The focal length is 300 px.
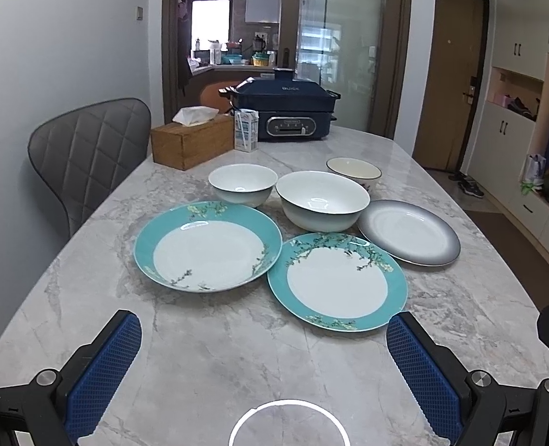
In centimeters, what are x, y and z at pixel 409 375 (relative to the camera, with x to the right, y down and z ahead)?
(4.8, 5.3, 8.7)

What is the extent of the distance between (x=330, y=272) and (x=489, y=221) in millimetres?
2559

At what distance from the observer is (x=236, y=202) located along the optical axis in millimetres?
486

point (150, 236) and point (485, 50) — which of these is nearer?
point (150, 236)

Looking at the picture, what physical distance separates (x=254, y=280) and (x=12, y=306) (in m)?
0.865

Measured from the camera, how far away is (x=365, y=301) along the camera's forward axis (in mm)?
355

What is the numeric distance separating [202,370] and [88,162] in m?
0.823

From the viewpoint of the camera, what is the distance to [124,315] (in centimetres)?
9.7

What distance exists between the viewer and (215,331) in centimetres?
31.2

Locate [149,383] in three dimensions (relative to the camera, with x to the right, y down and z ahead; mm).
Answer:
(-123, 159, 247)

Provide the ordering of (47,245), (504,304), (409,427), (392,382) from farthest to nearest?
(47,245), (504,304), (392,382), (409,427)

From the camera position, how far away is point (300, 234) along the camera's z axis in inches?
19.02

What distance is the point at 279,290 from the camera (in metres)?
0.354

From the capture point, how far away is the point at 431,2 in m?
1.430

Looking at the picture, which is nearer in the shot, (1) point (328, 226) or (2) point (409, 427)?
(2) point (409, 427)

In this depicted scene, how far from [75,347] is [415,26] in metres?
2.312

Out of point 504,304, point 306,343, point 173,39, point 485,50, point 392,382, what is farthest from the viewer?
point 485,50

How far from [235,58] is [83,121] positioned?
4.043m

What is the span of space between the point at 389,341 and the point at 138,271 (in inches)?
14.35

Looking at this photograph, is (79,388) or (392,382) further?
(392,382)

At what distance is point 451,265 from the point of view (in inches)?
16.92

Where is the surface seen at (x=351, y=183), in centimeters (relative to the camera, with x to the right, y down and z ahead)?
(14.1, -7.3, 52.8)

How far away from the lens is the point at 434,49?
2438 millimetres
